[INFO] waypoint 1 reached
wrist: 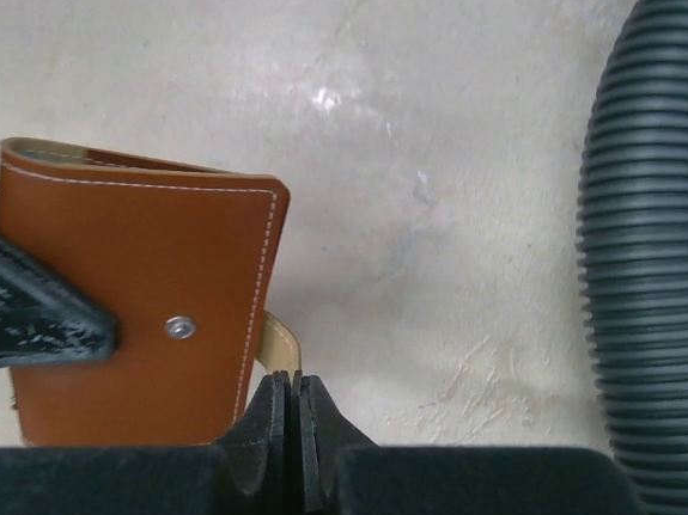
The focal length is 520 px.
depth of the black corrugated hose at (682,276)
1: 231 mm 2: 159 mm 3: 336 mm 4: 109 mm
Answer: 2
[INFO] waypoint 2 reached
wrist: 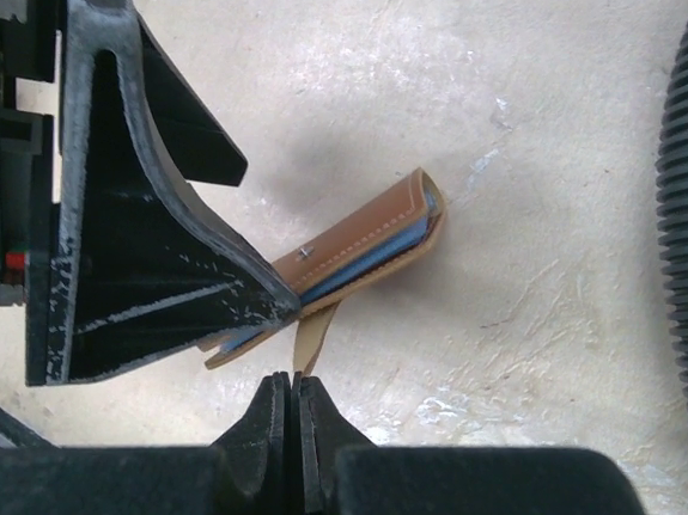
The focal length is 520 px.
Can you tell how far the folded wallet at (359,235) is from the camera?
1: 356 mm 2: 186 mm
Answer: 2
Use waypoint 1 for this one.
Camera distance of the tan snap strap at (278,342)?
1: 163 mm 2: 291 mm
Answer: 1
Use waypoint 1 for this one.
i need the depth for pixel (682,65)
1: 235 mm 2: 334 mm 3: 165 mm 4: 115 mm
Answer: 3
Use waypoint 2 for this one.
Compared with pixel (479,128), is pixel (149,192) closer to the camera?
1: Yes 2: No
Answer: 1
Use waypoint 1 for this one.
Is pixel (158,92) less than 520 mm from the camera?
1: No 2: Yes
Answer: 2
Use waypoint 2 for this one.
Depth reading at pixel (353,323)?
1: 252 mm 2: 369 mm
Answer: 1
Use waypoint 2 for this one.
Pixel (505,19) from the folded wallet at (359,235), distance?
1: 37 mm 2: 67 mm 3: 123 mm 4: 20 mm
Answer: 3
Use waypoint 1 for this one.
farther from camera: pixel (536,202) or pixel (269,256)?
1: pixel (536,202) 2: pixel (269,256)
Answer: 1
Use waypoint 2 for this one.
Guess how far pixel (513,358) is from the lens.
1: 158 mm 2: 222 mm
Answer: 2
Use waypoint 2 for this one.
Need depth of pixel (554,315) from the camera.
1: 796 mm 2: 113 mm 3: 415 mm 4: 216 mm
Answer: 4
